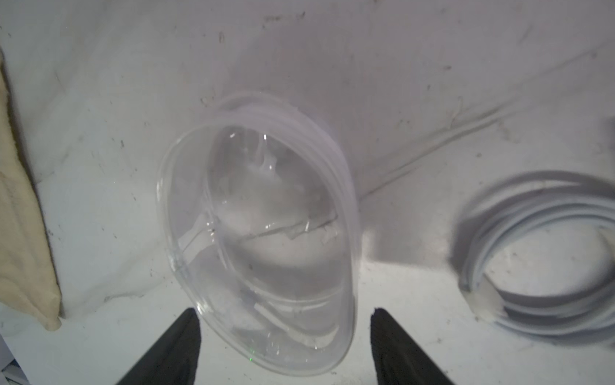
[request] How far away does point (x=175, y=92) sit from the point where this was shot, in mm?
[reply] 106 mm
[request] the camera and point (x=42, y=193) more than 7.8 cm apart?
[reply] yep
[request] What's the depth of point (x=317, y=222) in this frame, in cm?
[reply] 11.3 cm
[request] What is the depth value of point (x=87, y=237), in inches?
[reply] 6.4 in
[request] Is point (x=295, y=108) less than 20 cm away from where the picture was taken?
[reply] yep
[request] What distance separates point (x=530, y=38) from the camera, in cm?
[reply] 7.6 cm
